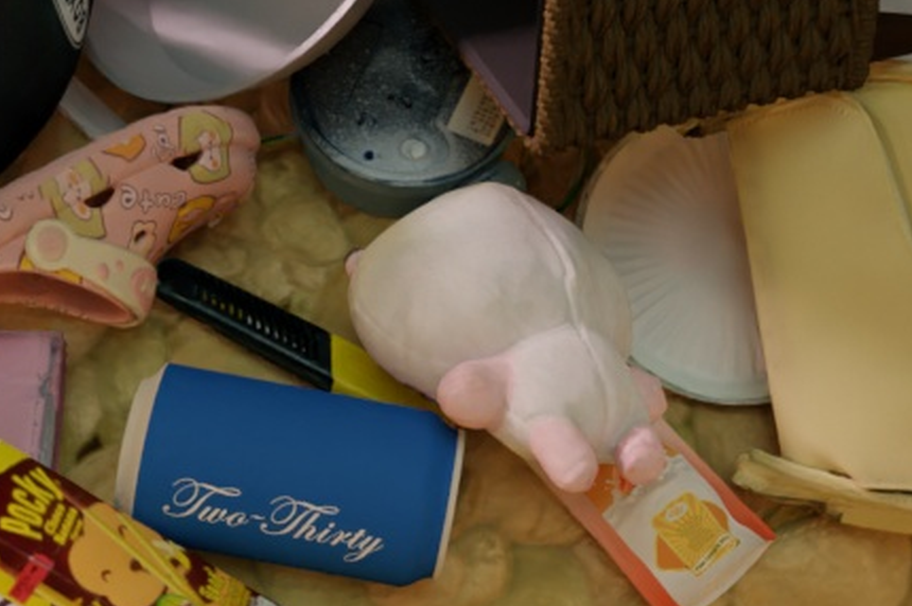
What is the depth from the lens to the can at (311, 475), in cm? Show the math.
Edge pixels: (120, 448), (455, 508)
Actual size across the view ~ 15.2 cm
Size in the image = sqrt((455 - 120)**2 + (508 - 448)**2) = 340 px
Focal length ~ 1950 px
Depth = focal length * actual size / size in the image = 1950 * 15.2 / 340 = 87.2 cm
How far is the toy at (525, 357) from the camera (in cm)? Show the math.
Edge pixels: (361, 248), (661, 473)
Actual size across the view ~ 17.0 cm
Size in the image = sqrt((661 - 361)**2 + (473 - 248)**2) = 375 px
Depth = focal length * actual size / size in the image = 1950 * 17.0 / 375 = 88.4 cm
